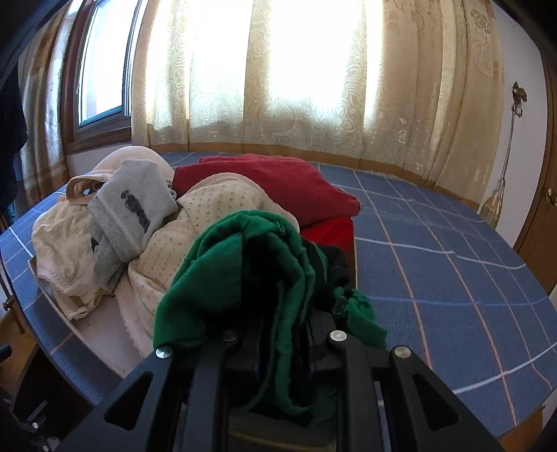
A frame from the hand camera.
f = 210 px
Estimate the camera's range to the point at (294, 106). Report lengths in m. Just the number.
0.45
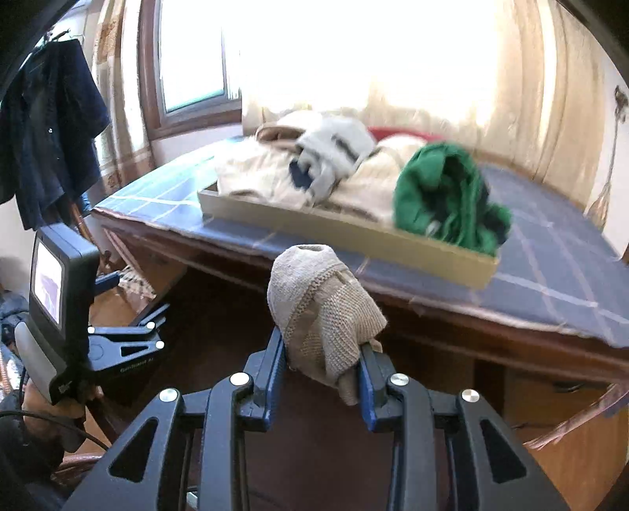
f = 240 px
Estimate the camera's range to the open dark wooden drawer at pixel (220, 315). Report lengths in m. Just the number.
0.35
